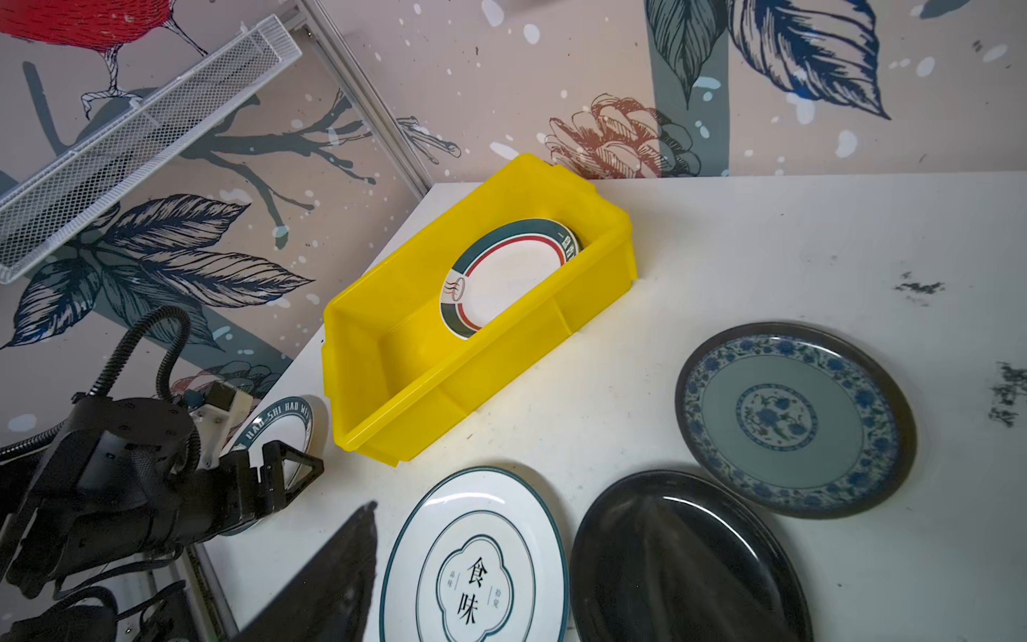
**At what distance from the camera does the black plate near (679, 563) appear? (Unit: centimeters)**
7.5 cm

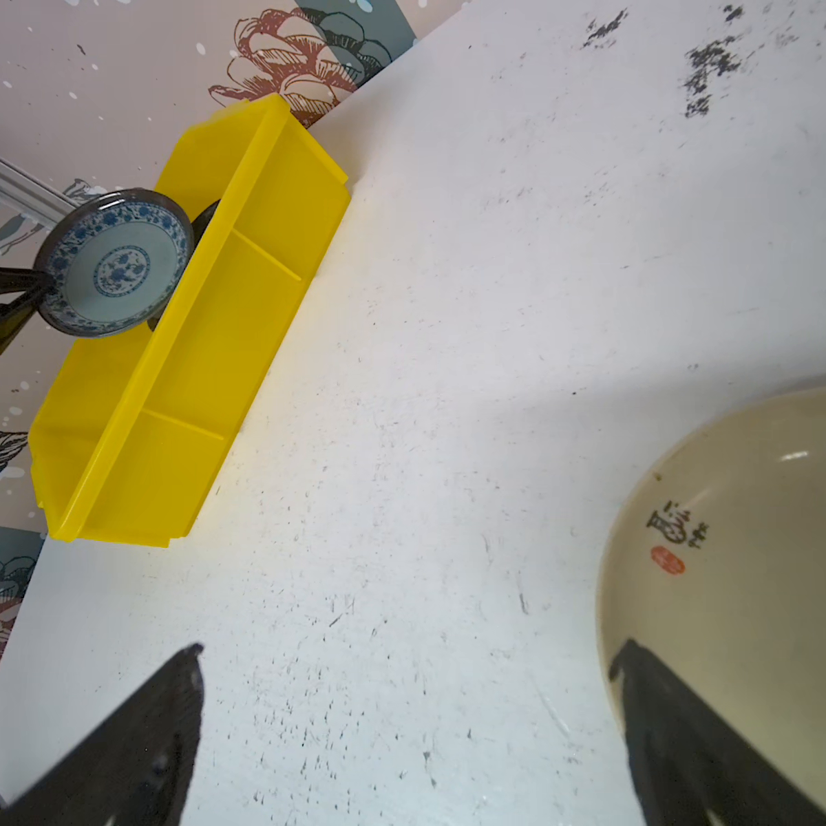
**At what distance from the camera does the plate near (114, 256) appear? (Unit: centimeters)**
43.4 cm

